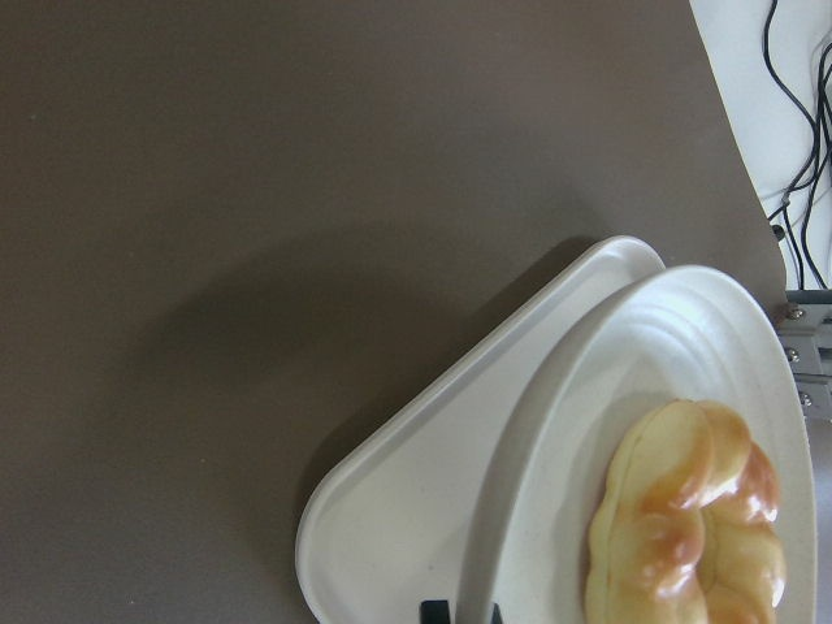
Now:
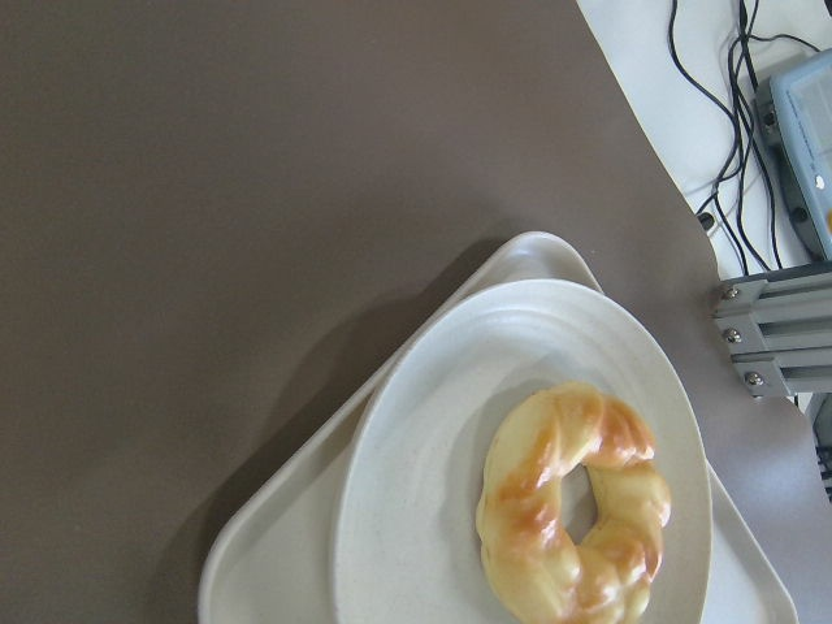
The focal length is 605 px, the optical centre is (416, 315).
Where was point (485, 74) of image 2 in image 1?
[596, 72]
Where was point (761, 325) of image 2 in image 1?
[820, 349]
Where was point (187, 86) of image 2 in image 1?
[325, 64]
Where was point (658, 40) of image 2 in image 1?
[752, 38]
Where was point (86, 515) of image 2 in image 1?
[204, 459]
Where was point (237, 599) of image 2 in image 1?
[322, 549]
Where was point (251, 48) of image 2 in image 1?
[385, 30]
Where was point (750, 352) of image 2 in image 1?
[805, 373]
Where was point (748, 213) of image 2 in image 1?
[813, 225]
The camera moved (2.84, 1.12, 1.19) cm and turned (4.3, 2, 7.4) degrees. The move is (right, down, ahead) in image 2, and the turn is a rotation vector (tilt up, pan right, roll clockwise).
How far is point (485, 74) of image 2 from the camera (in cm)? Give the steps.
Same point in image 1: (596, 72)
Lens distortion: small
With the camera's turn undone = (596, 72) rotated by (-4.3, -2, -7.4) degrees = (540, 106)
Shift in x = 540 - 485 = 55 px
Pixels from centre = 540 - 416 = 124 px
Depth = (focal length · move right - pixels from centre · move ahead) / shift = (605 · 2.84 - 124 · 1.19) / 55 = (1718.2 - 147.56) / 55 = 1570.64 / 55 = 28.6 cm
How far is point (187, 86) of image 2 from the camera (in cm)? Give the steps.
Same point in image 1: (325, 64)
Lens distortion: small
With the camera's turn undone = (325, 64) rotated by (-4.3, -2, -7.4) degrees = (278, 129)
Shift in x = 278 - 187 = 91 px
Pixels from centre = 278 - 416 = -138 px
Depth = (focal length · move right - pixels from centre · move ahead) / shift = (605 · 2.84 - (-138) · 1.19) / 91 = (1718.2 - (-164.22)) / 91 = 1882.42 / 91 = 20.7 cm
